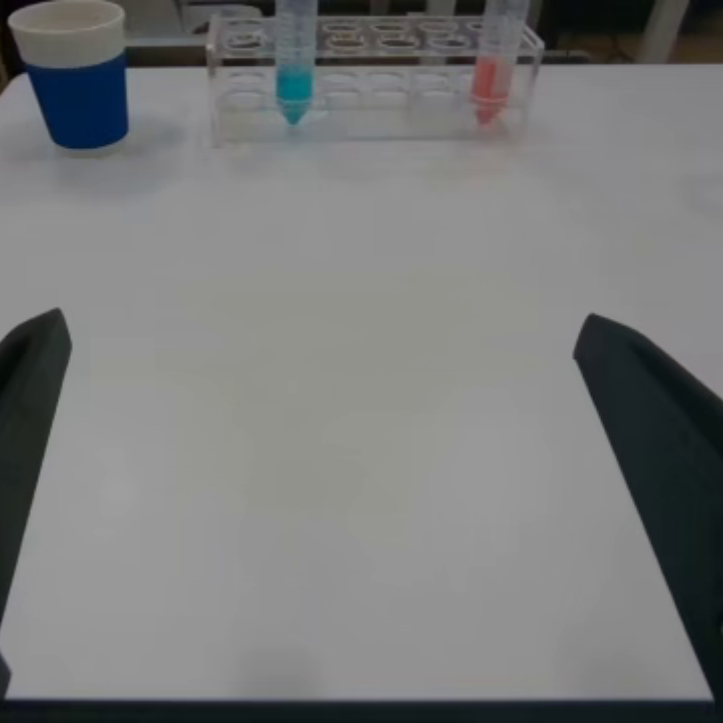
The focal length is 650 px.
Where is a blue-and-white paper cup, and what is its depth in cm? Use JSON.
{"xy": [71, 39], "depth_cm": 41.6}
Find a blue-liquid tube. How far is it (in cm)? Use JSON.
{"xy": [298, 89], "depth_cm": 47.1}
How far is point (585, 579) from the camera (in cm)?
24.1
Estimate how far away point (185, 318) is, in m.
0.35
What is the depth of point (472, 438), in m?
0.29
